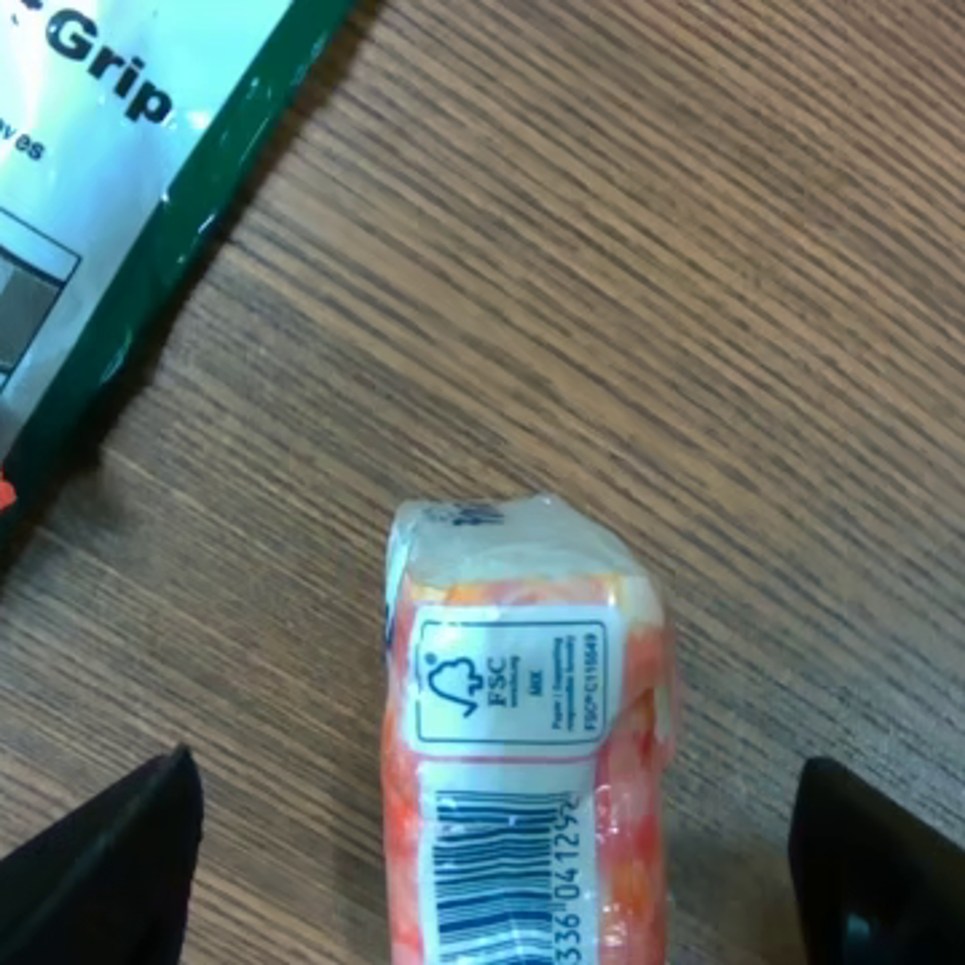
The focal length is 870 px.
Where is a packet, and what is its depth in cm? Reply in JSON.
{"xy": [532, 674], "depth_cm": 7.4}
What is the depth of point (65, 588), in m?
0.127
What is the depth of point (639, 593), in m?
0.076
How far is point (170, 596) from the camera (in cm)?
12.8
